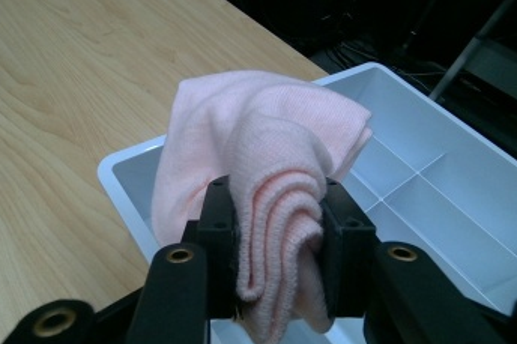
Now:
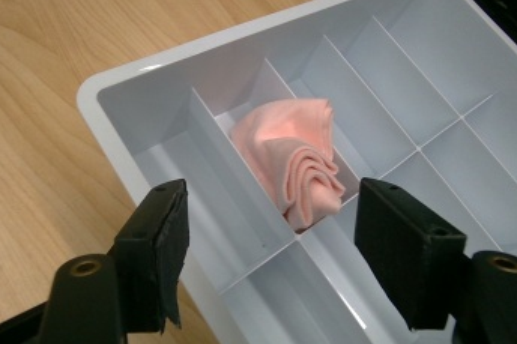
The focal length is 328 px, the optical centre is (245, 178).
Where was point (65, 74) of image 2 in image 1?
[88, 162]
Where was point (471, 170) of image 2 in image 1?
[437, 218]
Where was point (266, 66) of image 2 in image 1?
hidden
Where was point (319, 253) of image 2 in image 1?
hidden
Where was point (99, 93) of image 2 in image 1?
[114, 167]
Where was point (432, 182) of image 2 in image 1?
[397, 227]
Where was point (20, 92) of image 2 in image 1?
[52, 177]
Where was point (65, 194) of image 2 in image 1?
[82, 256]
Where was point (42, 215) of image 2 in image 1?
[62, 274]
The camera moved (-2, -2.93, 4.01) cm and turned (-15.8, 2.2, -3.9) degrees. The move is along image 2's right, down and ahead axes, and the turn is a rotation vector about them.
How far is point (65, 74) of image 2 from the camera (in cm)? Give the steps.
Match in image 1: (88, 162)
Lens distortion: small
Without the rotation = (88, 162) rotated by (15.8, -2.2, 3.9) degrees = (67, 54)
Parallax in y = 54 - 74 = -20 px
Pixels from centre = 54 - 178 = -124 px
Depth = (focal length × move down - pixels from centre × move ahead) / parallax = (328 × (-2.93) - (-124) × 4.01) / (-20) = (-961.04 - (-497.24)) / (-20) = -463.8 / (-20) = 23.2 cm
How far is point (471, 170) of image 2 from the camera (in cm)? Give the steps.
Match in image 1: (437, 218)
Lens distortion: small
Without the rotation = (437, 218) rotated by (15.8, -2.2, 3.9) degrees = (420, 139)
Parallax in x = 420 - 471 = -51 px
Pixels from centre = 420 - 245 = 175 px
Depth = (focal length × move right - pixels from centre × move ahead) / parallax = (328 × (-2) - 175 × 4.01) / (-51) = (-656 - 701.75) / (-51) = -1357.75 / (-51) = 26.6 cm
